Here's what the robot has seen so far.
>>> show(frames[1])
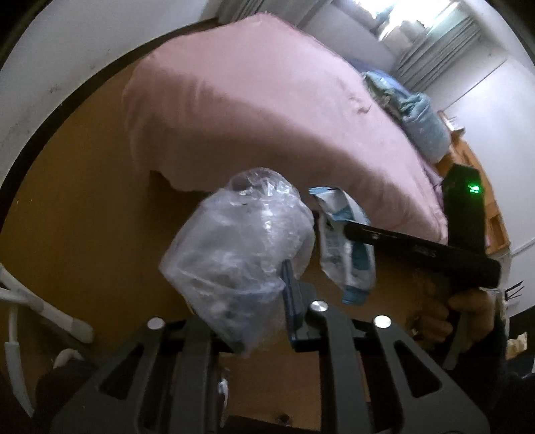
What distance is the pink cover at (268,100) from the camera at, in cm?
39.9
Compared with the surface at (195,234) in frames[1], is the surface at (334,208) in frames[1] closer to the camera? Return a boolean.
False
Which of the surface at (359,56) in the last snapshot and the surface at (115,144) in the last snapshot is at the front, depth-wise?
surface at (115,144) in the last snapshot
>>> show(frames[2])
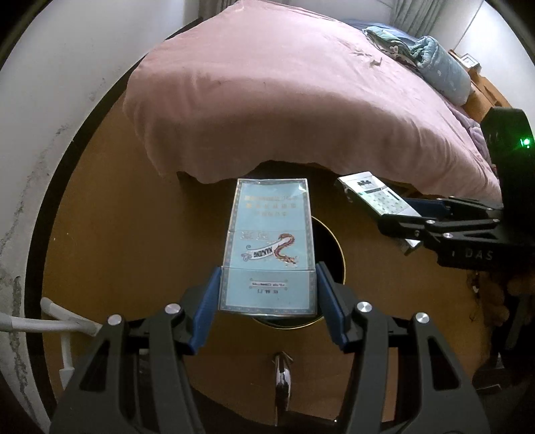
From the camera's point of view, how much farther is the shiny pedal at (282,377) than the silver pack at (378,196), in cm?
24.2
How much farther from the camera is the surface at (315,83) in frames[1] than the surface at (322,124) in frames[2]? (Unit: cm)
29.0
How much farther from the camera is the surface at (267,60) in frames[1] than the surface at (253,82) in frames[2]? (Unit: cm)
21.7
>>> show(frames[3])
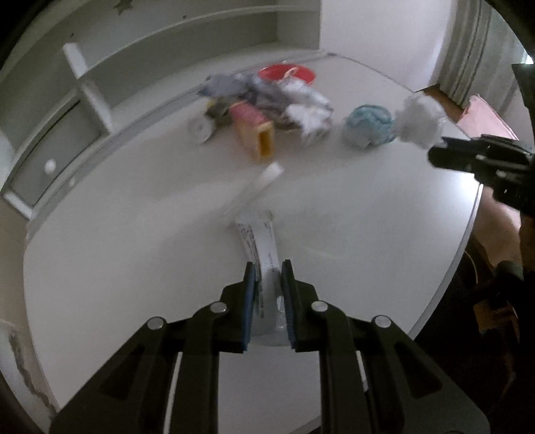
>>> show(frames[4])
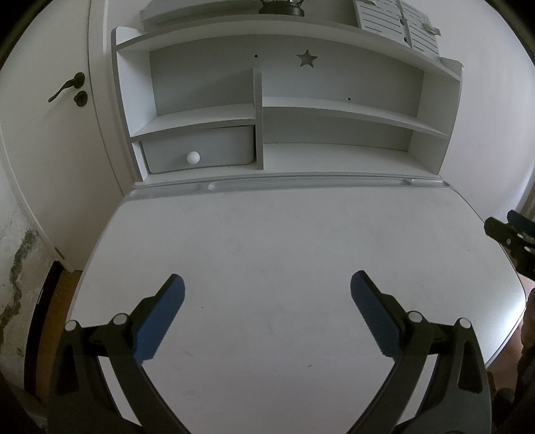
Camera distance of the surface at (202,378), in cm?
13.2
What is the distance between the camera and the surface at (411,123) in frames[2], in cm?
40.0
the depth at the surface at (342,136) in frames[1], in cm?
51.8
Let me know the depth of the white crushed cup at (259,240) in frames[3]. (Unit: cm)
13.6
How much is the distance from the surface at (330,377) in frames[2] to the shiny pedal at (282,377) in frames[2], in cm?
21.3
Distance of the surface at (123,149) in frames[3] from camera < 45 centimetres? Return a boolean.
True
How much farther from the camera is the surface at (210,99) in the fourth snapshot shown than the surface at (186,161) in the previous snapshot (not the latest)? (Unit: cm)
20.5
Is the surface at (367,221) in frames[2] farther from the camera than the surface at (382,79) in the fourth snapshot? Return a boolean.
True
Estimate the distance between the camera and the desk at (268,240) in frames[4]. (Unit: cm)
25.4
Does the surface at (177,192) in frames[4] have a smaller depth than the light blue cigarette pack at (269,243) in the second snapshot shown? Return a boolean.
False
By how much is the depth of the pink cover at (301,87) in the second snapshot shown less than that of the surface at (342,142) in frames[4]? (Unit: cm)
16.8
